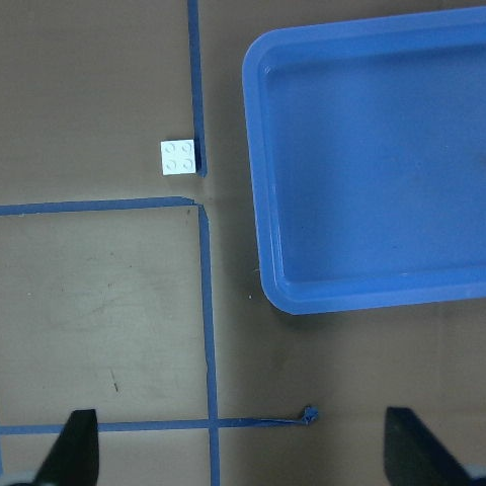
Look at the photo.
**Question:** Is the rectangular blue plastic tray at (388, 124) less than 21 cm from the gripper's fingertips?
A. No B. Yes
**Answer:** A.

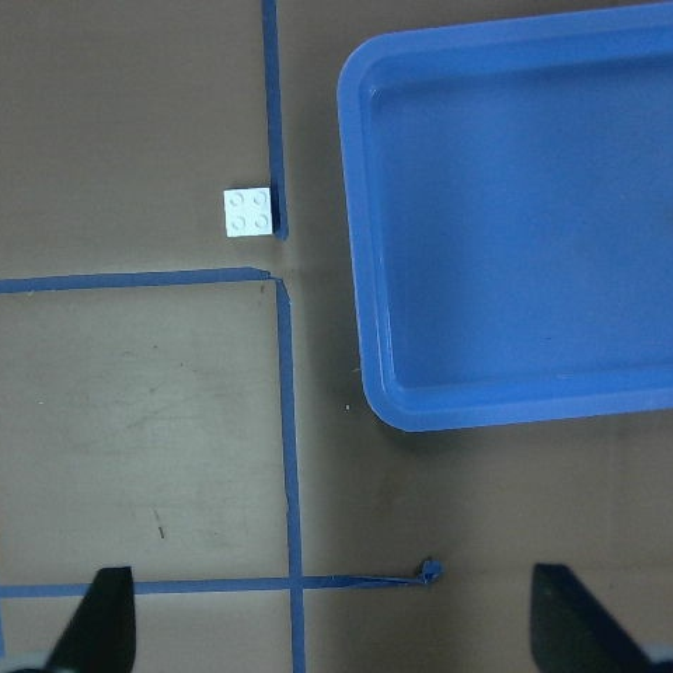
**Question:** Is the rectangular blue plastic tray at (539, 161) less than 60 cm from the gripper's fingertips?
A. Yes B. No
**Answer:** A.

